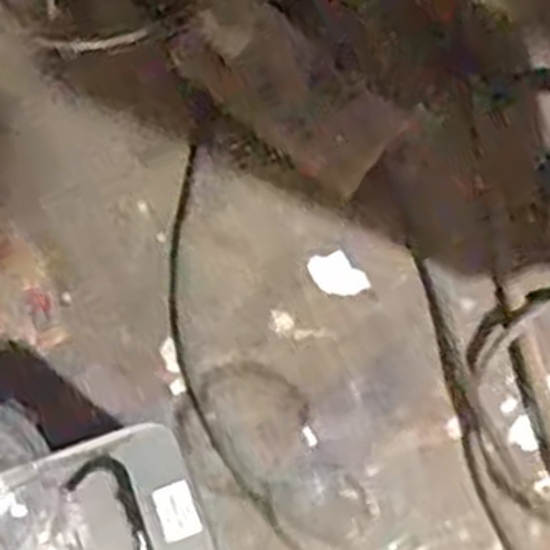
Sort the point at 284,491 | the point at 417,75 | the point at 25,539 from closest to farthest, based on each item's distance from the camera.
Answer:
the point at 25,539, the point at 284,491, the point at 417,75

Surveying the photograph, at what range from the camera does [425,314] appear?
2.847 feet

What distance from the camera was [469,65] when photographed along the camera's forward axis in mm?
939

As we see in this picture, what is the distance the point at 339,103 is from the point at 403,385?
0.766 feet

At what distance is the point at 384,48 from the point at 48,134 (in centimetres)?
27.2

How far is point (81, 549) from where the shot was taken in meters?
0.641

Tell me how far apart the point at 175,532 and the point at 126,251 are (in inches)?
11.34

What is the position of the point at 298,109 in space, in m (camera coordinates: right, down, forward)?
(0.018, -0.129, 0.922)

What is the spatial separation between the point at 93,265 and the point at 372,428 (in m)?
0.242

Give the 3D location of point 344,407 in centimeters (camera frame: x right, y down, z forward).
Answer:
(5.1, 9.6, 84.1)

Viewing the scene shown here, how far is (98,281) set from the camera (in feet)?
2.852

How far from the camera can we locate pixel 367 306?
0.871 meters

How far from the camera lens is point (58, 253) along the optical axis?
87.1 cm

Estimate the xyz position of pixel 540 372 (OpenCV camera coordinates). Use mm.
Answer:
(195, 72, 851)

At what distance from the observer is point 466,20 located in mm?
945

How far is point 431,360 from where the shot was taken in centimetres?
85.3

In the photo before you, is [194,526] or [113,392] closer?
[194,526]

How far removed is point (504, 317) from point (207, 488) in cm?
25.4

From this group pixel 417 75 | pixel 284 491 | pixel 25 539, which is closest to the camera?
pixel 25 539

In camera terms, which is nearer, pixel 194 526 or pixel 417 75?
pixel 194 526

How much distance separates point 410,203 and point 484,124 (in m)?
0.088

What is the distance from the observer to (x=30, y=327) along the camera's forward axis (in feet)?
2.801
